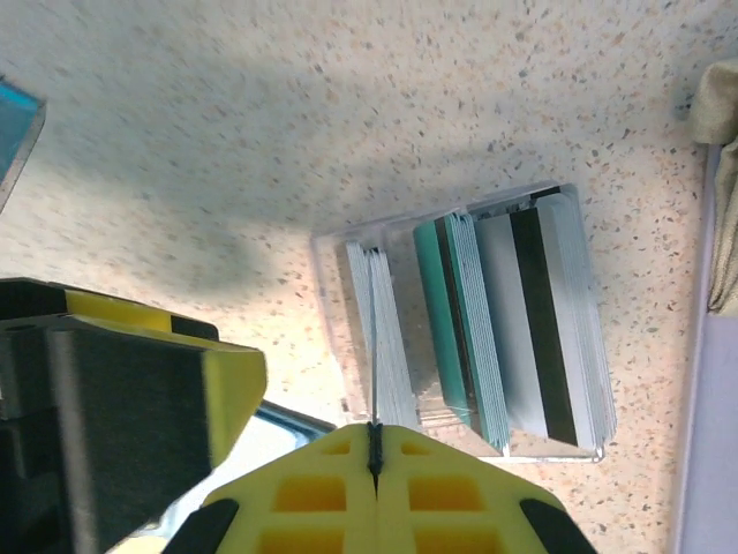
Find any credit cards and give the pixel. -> (x=509, y=329)
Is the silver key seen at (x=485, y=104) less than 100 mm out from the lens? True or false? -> not in view
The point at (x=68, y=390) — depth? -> about 105 mm
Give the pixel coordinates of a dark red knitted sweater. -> not visible
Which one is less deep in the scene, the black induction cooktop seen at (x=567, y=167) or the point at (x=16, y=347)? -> black induction cooktop not found
